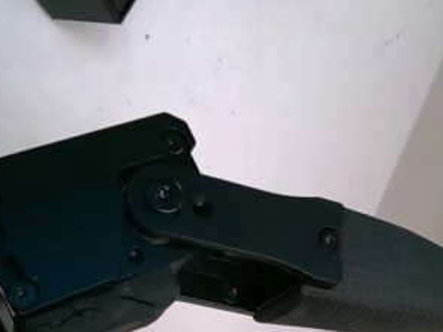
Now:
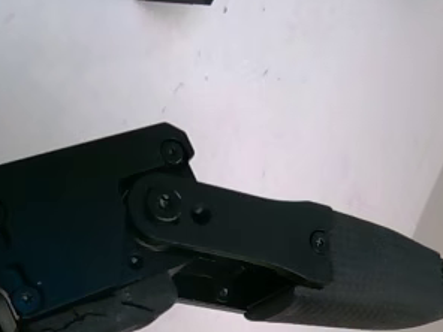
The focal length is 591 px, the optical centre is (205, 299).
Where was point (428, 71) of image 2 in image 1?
[359, 112]
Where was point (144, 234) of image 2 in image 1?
moved
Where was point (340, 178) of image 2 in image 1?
hidden
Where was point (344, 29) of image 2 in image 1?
[273, 65]
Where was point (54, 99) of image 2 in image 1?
out of view
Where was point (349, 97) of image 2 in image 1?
[279, 132]
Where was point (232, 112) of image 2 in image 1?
hidden
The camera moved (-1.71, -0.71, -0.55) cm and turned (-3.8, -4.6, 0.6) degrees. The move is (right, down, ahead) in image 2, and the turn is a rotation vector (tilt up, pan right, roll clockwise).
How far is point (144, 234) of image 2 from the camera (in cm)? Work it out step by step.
Match in image 1: it moved, so can't triangulate
Depth ≈ 8.5 cm
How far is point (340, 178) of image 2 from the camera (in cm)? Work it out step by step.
Match in image 1: hidden, so can't triangulate
Depth ≈ 48.7 cm
